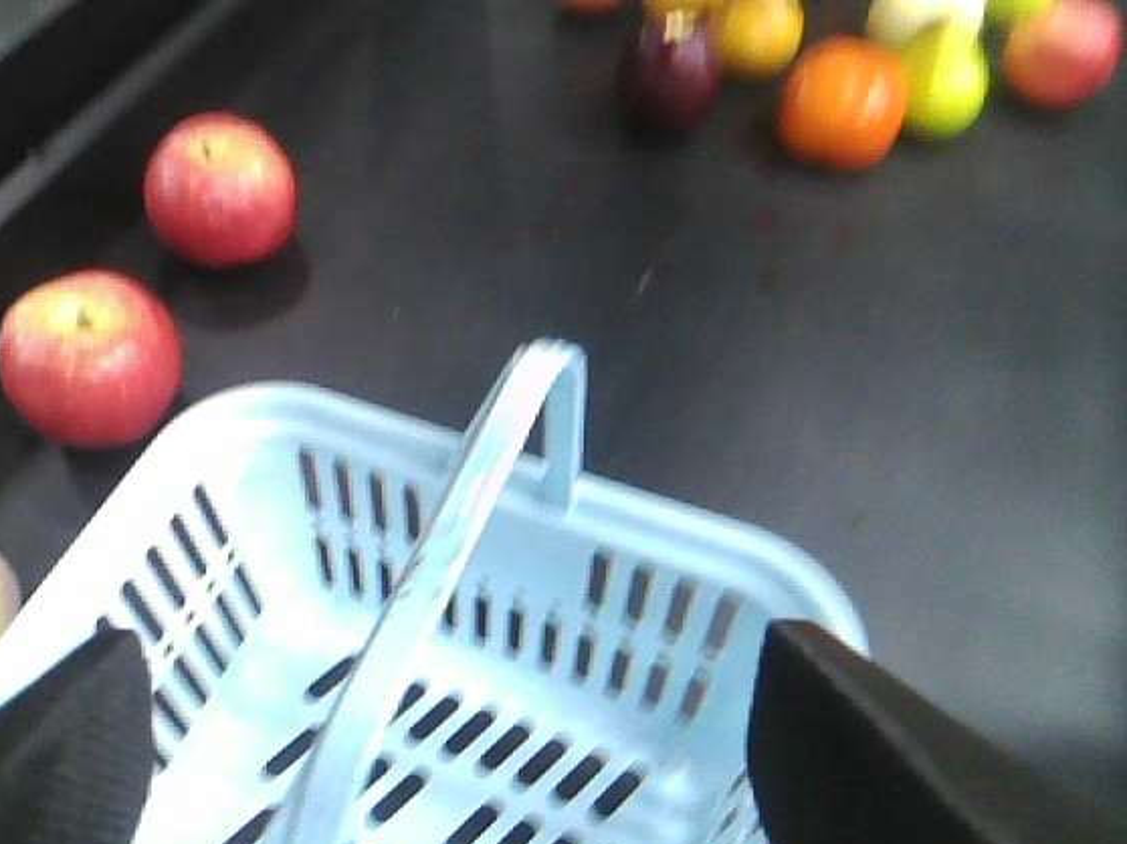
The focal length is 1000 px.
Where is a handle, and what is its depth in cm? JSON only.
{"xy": [443, 568], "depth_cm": 24.9}
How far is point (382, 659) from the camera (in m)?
0.23
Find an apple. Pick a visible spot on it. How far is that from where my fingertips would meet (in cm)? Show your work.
Where the fingertips would meet: pixel (456, 690), depth ≈ 12.0 cm
Apple: pixel (87, 358), depth ≈ 53.7 cm
Ahead = object depth - fingertip depth = 53.7 - 12.0 = 41.7 cm
Right of the fingertips ≈ -19.6 cm
Down from the fingertips ≈ -7.4 cm
Straight-line distance = √(ahead² + right² + down²) = √(41.7² + (-19.6)² + (-7.4)²) = 46.7 cm
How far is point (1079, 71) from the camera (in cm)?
72.4
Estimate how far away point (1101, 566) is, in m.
0.52
